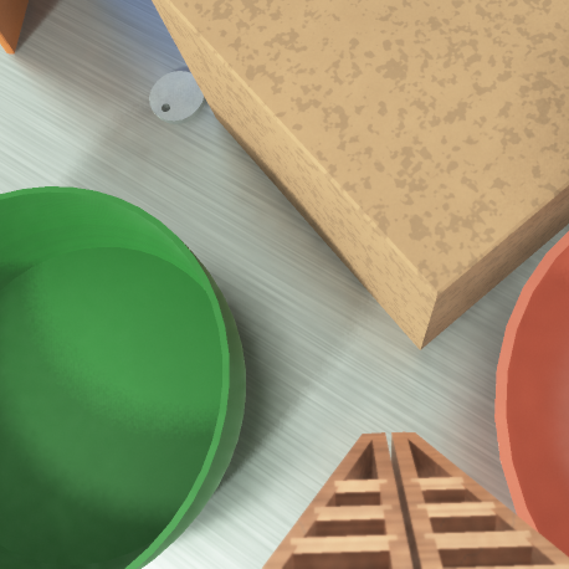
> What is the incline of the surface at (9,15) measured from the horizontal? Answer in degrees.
78°
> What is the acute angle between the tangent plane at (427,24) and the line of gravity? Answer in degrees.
90°
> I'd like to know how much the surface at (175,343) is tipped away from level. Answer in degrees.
0°
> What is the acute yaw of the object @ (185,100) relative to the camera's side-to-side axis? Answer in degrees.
60°
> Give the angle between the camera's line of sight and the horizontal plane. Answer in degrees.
72°
